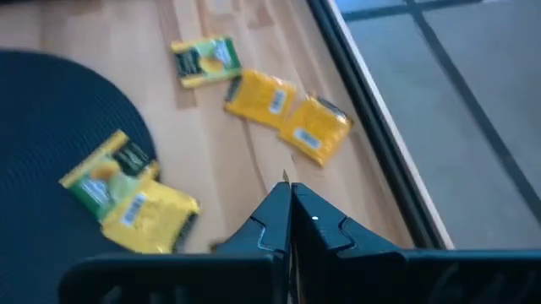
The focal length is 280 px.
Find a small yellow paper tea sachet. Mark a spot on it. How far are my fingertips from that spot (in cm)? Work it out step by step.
Where the fingertips would meet: pixel (295, 197), depth ≈ 10.9 cm
Small yellow paper tea sachet: pixel (145, 224), depth ≈ 26.1 cm
Ahead = object depth − fingertip depth = 26.1 − 10.9 = 15.2 cm
Right of the fingertips ≈ -12.8 cm
Down from the fingertips ≈ 5.2 cm
Total distance = √(ahead² + right² + down²) = √(15.2² + (-12.8)² + 5.2²) = 20.5 cm
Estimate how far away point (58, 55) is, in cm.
32.9
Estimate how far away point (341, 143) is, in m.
0.322
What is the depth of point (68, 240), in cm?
25.6
